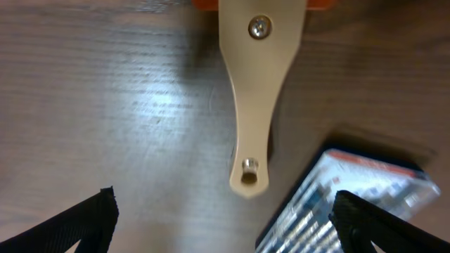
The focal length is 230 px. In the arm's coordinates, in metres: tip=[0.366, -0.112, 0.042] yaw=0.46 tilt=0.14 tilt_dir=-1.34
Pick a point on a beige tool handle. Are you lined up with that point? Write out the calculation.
Beige tool handle: pixel (258, 57)
Spot straight below the gripper: (226, 133)
Error right in the image ≈ 0.014 m
Error up in the image ≈ 0.053 m
Image right, in the arm's axes = (cos(yaw), sin(yaw)) = (cos(0.46), sin(0.46)) = (0.896, 0.444)
Image up, in the arm's axes = (-sin(yaw), cos(yaw)) = (-0.444, 0.896)
Move = error right × image right + error up × image up = 0.014 × (0.896, 0.444) + 0.053 × (-0.444, 0.896) = (-0.011, 0.054) m
Target = tip + move = (0.366, -0.112) + (-0.011, 0.054) = (0.355, -0.058) m
Distance to move = √((-0.011)² + 0.054²) = 0.055 m
Lined up (within 0.02 m)? 0.055 ≥ 0.02, so no
